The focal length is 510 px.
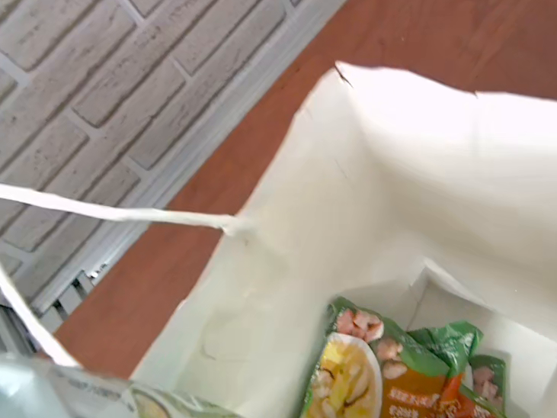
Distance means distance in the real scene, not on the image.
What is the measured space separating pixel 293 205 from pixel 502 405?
0.738 feet

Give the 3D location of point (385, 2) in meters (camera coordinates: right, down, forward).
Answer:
(0.122, -0.213, 0.566)

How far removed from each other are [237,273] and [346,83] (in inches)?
3.46

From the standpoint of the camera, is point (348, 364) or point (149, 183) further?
point (149, 183)

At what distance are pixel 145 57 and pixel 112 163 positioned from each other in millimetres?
121

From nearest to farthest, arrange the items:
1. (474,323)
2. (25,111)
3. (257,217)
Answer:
(257,217) < (474,323) < (25,111)

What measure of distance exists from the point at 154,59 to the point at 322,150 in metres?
0.401

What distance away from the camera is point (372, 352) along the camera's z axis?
0.295 metres

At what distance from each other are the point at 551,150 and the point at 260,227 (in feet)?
0.383

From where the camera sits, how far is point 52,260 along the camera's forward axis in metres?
0.620

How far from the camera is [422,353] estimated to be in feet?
1.028

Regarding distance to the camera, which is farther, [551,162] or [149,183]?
[149,183]

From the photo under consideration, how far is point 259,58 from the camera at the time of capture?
650 millimetres

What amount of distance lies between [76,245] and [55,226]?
1.44 inches

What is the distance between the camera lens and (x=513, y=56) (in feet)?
1.563

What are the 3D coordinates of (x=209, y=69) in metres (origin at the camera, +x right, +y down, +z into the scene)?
(-0.078, -0.154, 0.622)

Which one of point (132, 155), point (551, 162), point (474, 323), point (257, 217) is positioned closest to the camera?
point (551, 162)

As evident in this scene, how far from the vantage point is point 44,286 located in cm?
62.4

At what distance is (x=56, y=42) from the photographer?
0.502 m

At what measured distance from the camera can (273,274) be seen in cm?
24.4

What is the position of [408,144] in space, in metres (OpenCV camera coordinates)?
(0.057, -0.026, 0.219)

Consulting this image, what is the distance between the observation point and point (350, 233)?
0.894 feet
